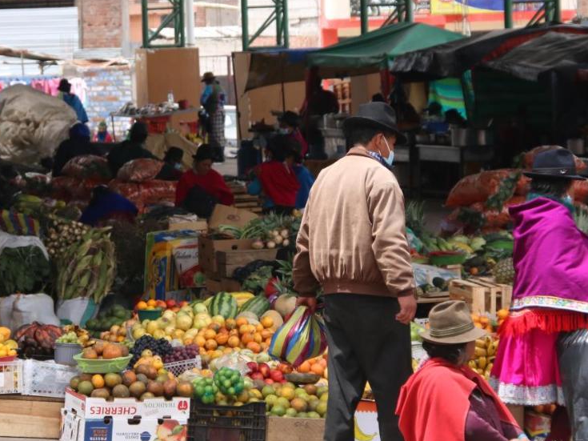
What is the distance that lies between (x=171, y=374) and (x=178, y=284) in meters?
7.06

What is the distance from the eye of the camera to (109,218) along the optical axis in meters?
25.6

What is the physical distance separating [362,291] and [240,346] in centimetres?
462

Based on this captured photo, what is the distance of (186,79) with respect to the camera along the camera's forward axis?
198 feet

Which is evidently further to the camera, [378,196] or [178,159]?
[178,159]

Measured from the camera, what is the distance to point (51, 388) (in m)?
15.2

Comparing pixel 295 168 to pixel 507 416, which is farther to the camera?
pixel 295 168

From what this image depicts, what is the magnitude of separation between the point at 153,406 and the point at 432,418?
3938 millimetres

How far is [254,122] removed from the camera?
54.6 metres

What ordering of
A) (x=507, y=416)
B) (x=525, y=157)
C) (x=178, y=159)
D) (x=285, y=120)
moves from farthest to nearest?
(x=285, y=120) → (x=178, y=159) → (x=525, y=157) → (x=507, y=416)

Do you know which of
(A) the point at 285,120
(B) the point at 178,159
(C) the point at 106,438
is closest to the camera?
(C) the point at 106,438

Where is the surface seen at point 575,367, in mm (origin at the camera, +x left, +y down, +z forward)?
(-1212, 634, 11977)

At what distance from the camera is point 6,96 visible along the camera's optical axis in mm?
49216

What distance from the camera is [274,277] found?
19821 millimetres

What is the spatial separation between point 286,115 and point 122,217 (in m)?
14.9

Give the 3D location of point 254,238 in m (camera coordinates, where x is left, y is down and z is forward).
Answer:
(0.29, 0.14, 20.86)

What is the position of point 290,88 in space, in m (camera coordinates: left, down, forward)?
(0.08, -2.65, 55.73)

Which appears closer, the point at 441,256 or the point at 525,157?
the point at 441,256

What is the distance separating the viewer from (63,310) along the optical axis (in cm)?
2066

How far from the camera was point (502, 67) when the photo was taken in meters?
33.3

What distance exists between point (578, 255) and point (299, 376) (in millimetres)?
3512

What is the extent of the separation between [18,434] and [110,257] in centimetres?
657

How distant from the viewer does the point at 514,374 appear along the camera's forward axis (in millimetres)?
12254
